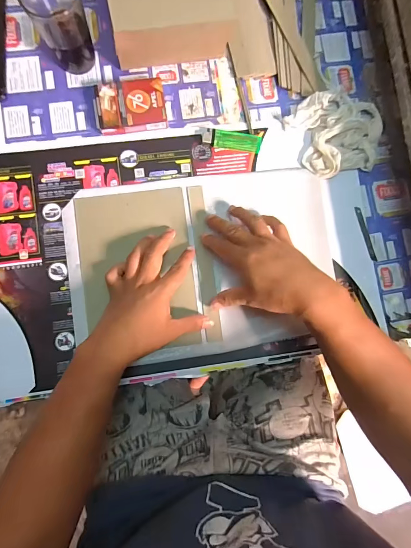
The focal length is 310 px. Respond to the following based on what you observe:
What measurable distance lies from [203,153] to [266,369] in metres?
0.334

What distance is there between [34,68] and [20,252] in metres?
0.254

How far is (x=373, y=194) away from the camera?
0.449 metres

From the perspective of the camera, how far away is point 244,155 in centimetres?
43.5

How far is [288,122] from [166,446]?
0.479m

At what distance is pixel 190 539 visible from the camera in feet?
0.972

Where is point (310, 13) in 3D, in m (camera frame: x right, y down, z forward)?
(0.155, -0.384, 0.460)

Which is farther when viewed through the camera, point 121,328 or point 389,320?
point 389,320

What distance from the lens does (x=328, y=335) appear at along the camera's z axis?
0.321 meters

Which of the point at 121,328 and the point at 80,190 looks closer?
the point at 121,328

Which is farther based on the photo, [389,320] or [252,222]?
[389,320]

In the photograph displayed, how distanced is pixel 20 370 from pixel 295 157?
0.463 m

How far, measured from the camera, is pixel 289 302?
33.0 cm

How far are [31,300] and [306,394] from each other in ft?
1.322

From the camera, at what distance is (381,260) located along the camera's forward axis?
44.0 centimetres

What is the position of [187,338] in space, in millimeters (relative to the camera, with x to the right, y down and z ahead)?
(-23, 85, 410)

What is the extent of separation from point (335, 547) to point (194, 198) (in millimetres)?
395

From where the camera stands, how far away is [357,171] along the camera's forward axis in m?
0.449

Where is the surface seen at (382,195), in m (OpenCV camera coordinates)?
(0.255, -0.113, 0.450)

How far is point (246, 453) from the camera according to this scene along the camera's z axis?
0.399 m

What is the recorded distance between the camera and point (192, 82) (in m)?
0.442
